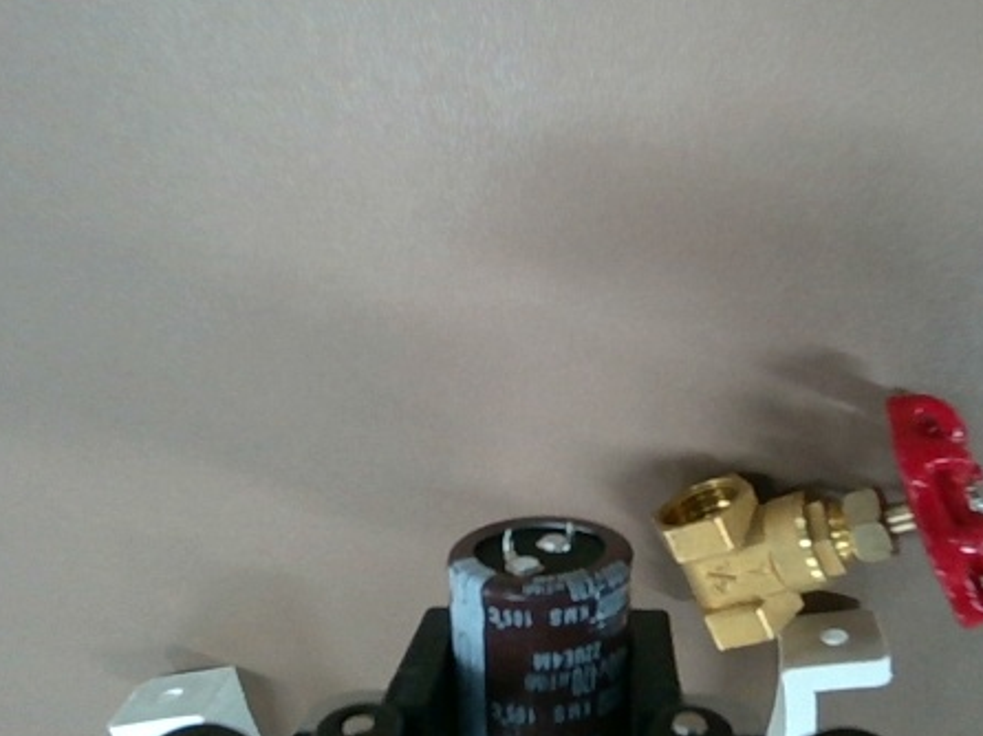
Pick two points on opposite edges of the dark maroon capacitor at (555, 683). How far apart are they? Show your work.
Real size ≈ 2.7 cm
Edge pixels: (459, 683), (627, 683)
Size in the image = 627 - 459 = 168 px
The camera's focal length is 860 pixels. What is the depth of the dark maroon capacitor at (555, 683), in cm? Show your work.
Distance = focal length × real size / size in the image = 860 × 2.7 / 168 = 13.8 cm
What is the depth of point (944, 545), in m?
0.169
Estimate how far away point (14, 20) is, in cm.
20.3
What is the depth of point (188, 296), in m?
0.216
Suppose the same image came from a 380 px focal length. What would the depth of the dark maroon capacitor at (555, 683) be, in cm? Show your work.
Distance = focal length × real size / size in the image = 380 × 2.7 / 168 = 6.1 cm
